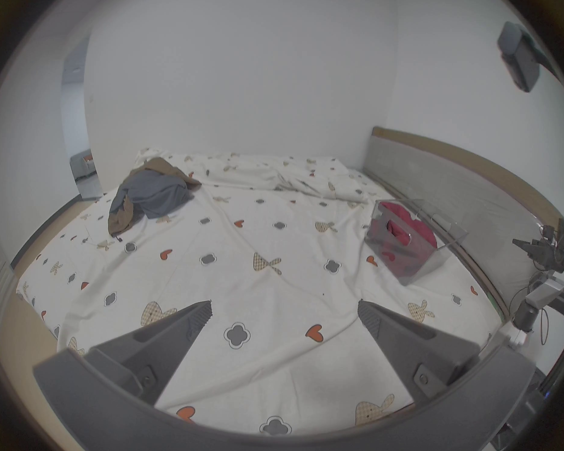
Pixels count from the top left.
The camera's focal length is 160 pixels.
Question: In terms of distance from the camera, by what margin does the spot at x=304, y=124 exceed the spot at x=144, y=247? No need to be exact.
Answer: ~69 cm

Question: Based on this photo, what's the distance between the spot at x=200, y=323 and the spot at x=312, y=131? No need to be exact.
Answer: ~134 cm

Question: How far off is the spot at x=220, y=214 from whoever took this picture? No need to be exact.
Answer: ~57 cm

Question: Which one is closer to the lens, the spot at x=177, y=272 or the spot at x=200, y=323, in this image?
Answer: the spot at x=200, y=323

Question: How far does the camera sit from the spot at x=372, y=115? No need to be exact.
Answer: ~105 cm

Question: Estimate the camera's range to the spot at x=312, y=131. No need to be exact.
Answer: ~112 cm

